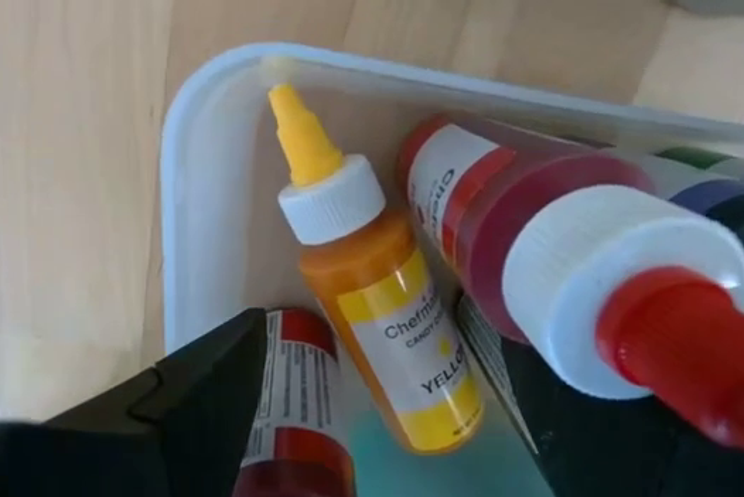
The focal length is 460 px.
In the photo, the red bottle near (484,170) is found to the right of the gripper.
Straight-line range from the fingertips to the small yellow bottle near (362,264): 0.7 in.
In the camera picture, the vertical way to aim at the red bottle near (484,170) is up.
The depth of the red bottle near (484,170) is 3.4 in.
